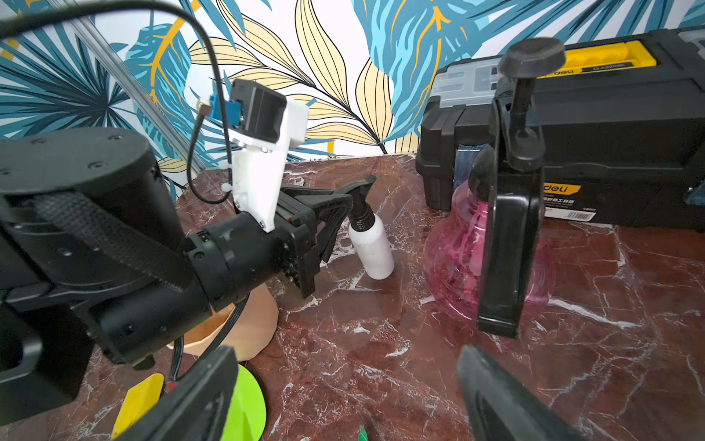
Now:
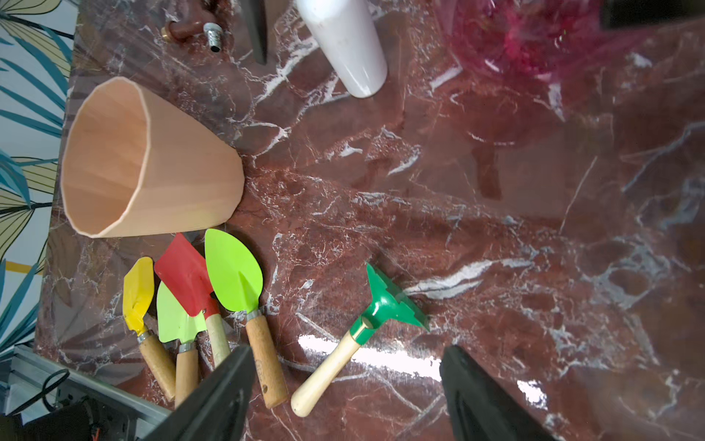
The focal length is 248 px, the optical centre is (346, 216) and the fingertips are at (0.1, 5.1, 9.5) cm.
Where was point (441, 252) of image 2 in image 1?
[419, 436]
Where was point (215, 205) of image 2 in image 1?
[248, 345]
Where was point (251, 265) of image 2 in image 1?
[257, 409]
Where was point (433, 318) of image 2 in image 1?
out of view
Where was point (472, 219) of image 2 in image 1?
[443, 411]
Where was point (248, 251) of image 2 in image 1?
[261, 394]
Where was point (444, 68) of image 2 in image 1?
[429, 293]
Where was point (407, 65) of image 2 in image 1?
[406, 284]
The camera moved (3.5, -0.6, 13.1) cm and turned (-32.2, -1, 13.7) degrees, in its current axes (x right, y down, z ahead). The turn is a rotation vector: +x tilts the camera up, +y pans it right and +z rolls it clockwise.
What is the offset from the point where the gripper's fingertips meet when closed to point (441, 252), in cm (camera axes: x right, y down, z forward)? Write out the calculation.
In image 1: (419, 436)
Lens distortion: small, but non-square pixels can throw off triangulation
Estimated depth ≈ 22.4 cm
Right of the camera ≈ 8.6 cm
Down from the camera ≈ 3.0 cm
Offset = (right, down, depth) − fingertips = (8.6, 3.0, 22.4) − (0.1, 5.1, 9.5) = (8.5, -2.1, 12.9) cm
Between the fingers? no
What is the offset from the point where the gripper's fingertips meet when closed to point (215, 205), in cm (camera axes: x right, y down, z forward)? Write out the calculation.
In image 1: (248, 345)
Lens distortion: small, but non-square pixels can throw off triangulation
Estimated depth ≈ 27.7 cm
Right of the camera = (x − centre x) × depth ÷ focal length = (215 − 346) × 27.7 ÷ 248 = -14.6 cm
Down from the camera = (y − centre y) × depth ÷ focal length = (205 − 216) × 27.7 ÷ 248 = -1.2 cm
Offset = (right, down, depth) − fingertips = (-14.6, -1.2, 27.7) − (0.1, 5.1, 9.5) = (-14.7, -6.3, 18.2) cm
Between the fingers? no
